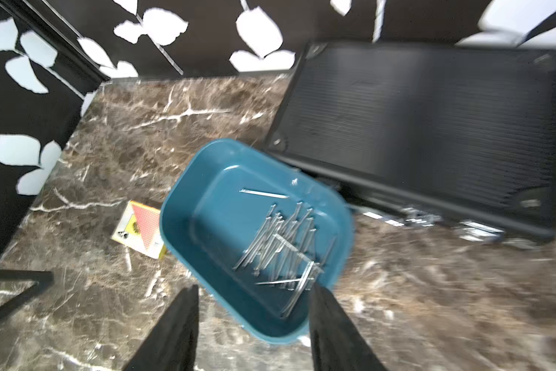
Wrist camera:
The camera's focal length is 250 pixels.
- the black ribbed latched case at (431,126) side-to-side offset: Right by 20.1 cm.
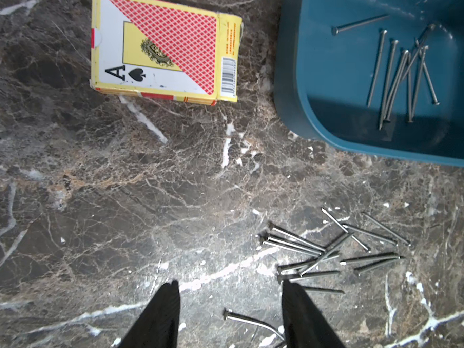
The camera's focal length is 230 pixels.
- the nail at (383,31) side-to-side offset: Right by 15.8 cm.
